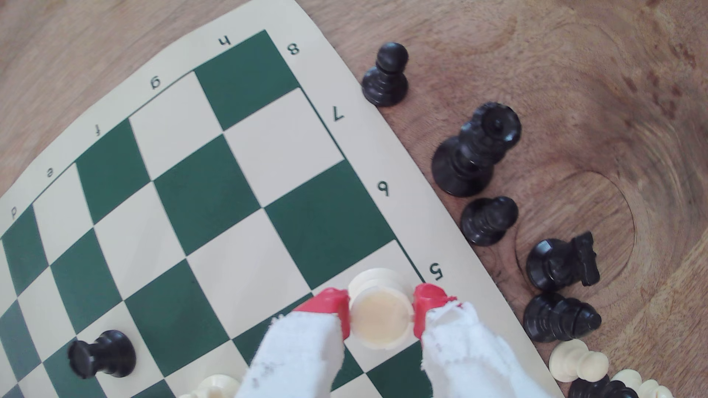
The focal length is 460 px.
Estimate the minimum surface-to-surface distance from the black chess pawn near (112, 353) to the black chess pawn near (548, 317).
roughly 16 centimetres
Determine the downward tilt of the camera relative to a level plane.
roughly 78 degrees
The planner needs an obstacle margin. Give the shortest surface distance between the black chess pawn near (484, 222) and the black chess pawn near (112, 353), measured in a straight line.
roughly 14 centimetres
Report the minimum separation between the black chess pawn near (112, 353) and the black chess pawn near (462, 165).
roughly 14 centimetres
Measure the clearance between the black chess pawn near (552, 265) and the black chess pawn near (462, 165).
roughly 3 centimetres
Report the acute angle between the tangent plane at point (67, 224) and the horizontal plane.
roughly 0 degrees
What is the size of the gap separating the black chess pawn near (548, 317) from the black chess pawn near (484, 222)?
roughly 3 centimetres
